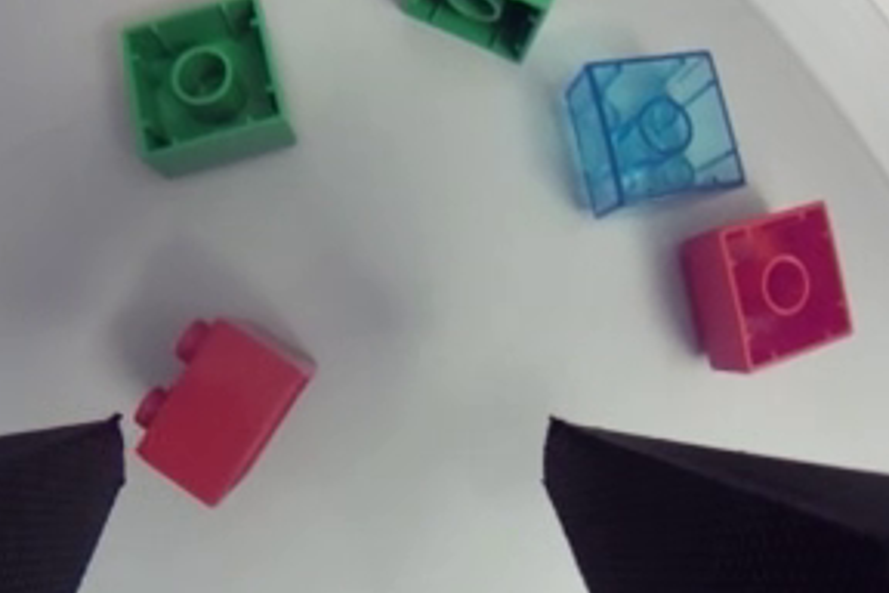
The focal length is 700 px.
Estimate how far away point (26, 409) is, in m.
0.159
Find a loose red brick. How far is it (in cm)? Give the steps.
Pixel: (217, 406)
Edges: (171, 376), (269, 441)
Size in the image = √((269 − 171)² + (441 − 376)²) = 118 px
Real size ≈ 2.2 cm
Distance = focal length × real size ÷ size in the image = 700 × 2.2 ÷ 118 = 13.1 cm
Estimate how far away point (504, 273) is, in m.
0.156
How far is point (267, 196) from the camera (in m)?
0.161
